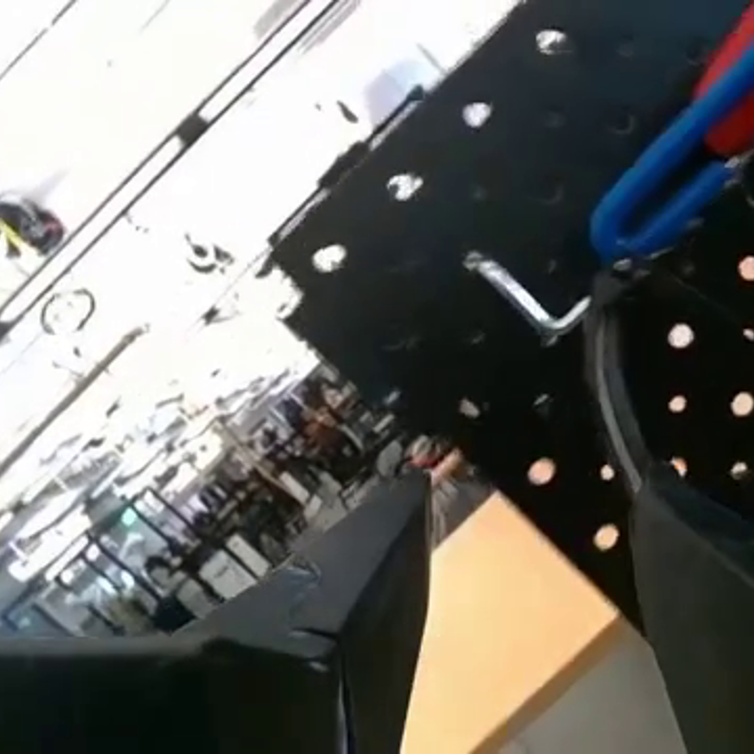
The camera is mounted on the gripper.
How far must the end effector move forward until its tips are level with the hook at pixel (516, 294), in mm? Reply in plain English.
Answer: About 74 millimeters, forward only.
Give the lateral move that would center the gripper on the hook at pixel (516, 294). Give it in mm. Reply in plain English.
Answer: For the hook at pixel (516, 294): 1 millimeter left.
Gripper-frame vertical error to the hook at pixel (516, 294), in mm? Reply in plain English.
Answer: Move 18 millimeters up.
